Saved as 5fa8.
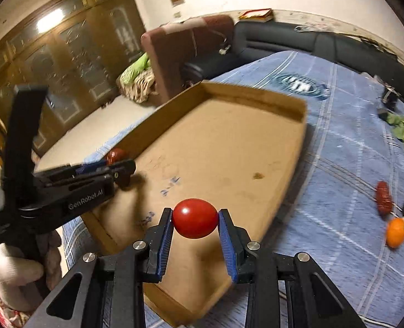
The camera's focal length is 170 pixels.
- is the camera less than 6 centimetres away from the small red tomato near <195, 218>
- No
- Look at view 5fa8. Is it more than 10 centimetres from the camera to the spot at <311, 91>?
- Yes
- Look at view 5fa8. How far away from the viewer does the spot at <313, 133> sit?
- 21.7 centimetres
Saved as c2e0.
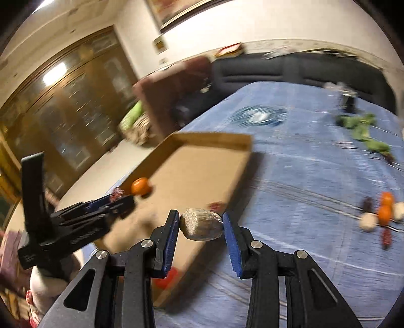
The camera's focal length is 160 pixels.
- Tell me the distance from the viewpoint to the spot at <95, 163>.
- 270.5 centimetres
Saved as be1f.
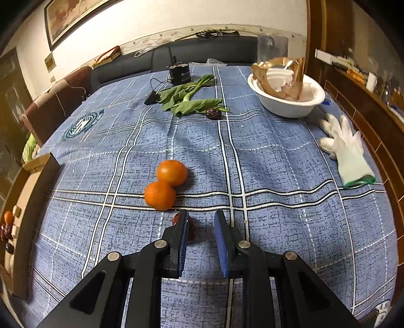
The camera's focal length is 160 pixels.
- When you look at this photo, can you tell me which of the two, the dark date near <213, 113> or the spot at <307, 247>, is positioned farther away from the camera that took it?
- The dark date near <213, 113>
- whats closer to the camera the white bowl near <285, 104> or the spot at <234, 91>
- The white bowl near <285, 104>
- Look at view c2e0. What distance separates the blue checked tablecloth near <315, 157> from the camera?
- 22.5 centimetres
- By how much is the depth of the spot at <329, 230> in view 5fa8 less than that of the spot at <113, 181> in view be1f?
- 5.9 centimetres
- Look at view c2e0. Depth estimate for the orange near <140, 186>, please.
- 27.8 centimetres
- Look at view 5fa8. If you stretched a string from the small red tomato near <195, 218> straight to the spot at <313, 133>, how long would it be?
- 22.5 centimetres
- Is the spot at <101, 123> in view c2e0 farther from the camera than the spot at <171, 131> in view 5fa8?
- Yes
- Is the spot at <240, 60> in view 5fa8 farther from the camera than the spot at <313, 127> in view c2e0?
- Yes
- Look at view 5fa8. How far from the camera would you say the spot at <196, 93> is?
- 30.5 centimetres
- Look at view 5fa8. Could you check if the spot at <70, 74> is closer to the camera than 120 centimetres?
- No
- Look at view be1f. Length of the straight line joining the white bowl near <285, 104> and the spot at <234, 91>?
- 15.0 centimetres
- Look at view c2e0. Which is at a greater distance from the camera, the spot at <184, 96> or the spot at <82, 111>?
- The spot at <82, 111>
